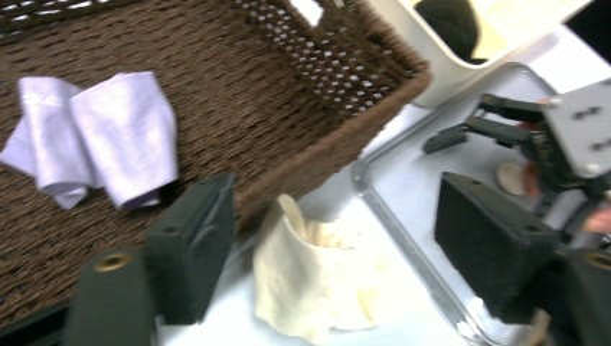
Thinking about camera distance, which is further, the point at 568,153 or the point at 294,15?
the point at 294,15

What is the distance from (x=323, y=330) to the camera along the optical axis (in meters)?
0.232

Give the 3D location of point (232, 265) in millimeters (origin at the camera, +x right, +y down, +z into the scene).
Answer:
(-56, 70, 237)

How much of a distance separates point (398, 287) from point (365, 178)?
3.82 inches

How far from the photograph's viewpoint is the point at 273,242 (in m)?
0.209

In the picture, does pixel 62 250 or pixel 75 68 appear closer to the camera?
pixel 62 250

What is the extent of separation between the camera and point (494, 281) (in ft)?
0.240

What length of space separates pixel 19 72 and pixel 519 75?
0.512m

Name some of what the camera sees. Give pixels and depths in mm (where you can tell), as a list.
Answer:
- cream sock (317, 281)
- basket (303, 80): 297 mm

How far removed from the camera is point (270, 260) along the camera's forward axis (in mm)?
215

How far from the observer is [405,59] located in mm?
188

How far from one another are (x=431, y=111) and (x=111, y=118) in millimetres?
293

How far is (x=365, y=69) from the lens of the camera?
0.221 m

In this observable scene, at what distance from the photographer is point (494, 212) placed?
73mm

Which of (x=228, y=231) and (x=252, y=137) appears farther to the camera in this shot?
(x=252, y=137)

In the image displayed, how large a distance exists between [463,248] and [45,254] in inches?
10.02

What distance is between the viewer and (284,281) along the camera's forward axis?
0.700 ft

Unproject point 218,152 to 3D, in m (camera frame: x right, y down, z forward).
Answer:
(-0.073, -0.018, 0.260)
